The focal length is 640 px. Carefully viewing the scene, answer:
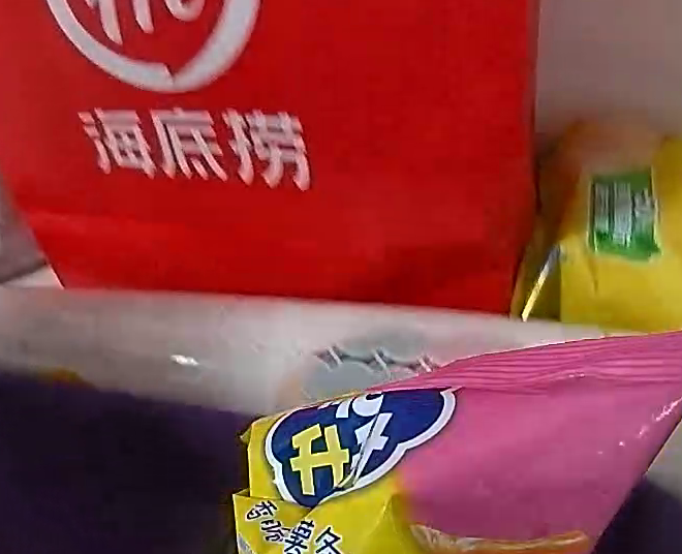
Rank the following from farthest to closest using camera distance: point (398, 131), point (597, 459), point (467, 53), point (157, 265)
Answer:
point (157, 265)
point (398, 131)
point (467, 53)
point (597, 459)

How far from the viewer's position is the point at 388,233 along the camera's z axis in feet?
0.684

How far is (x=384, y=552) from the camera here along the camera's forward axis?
80 millimetres

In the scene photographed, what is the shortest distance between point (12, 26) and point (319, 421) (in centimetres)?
19.2

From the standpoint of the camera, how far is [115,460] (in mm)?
209

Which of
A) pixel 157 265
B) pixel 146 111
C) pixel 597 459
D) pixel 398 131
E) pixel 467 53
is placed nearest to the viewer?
pixel 597 459

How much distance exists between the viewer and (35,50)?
203mm

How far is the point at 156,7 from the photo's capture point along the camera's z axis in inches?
6.93

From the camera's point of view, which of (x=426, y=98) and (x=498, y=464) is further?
(x=426, y=98)

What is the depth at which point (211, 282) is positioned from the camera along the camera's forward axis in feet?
0.834

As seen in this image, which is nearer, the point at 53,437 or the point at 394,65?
the point at 394,65

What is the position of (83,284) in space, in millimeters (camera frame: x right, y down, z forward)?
(-124, 1, 290)

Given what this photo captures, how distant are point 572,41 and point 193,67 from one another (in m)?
0.163

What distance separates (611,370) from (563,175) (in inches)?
6.70

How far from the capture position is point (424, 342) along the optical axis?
190 millimetres

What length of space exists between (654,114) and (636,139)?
28mm

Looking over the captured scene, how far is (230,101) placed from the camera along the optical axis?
193mm

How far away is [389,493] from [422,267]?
136 millimetres

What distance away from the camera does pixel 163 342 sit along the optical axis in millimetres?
209

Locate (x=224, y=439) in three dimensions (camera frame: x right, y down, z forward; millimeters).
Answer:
(-37, 50, 191)

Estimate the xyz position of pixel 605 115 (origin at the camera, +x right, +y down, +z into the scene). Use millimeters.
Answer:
(118, -77, 268)

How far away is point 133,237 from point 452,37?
0.519ft
